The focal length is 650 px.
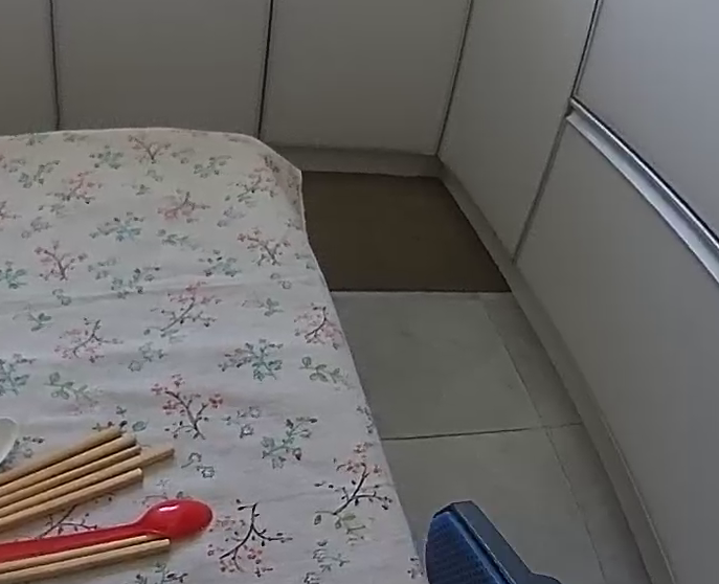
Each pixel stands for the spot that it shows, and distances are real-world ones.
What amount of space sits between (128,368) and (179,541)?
156 millimetres

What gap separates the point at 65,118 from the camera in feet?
3.724

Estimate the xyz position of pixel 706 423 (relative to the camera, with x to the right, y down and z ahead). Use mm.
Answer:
(444, 147, 704)

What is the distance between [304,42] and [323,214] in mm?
349

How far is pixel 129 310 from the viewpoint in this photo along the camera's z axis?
0.532 metres

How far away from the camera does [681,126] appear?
0.737m

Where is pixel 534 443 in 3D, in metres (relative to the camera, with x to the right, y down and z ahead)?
(0.284, 0.226, 0.967)

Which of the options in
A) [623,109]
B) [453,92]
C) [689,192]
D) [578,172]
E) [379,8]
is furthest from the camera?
[453,92]

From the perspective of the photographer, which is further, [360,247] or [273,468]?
[360,247]

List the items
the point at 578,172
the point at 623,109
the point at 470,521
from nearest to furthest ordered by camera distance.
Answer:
the point at 470,521 → the point at 623,109 → the point at 578,172

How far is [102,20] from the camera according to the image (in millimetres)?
1033

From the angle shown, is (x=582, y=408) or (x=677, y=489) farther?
(x=582, y=408)

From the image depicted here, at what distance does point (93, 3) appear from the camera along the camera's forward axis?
1.008m

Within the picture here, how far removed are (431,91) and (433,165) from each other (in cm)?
19.4

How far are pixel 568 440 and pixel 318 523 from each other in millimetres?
686

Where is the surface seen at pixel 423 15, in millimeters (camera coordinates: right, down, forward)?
(156, -544, 1205)

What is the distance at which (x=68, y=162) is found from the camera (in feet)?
2.222

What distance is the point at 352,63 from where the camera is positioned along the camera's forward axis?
4.056 feet

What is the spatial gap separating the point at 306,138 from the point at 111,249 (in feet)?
2.622

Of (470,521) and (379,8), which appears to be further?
(379,8)

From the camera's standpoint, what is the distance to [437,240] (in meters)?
1.327

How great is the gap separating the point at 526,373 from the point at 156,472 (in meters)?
0.797

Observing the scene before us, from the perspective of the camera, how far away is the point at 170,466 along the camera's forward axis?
0.423m
